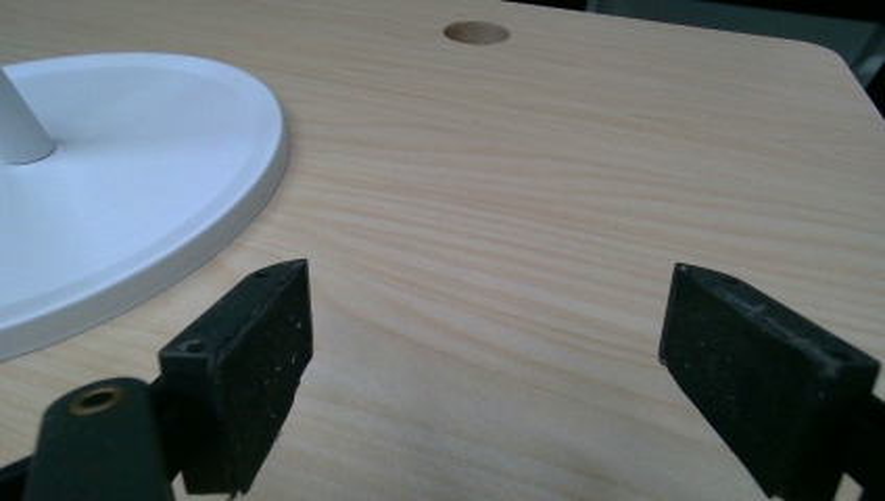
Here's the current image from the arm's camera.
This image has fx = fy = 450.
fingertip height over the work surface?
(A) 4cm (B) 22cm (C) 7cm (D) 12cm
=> A
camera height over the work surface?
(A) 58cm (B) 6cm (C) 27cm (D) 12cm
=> D
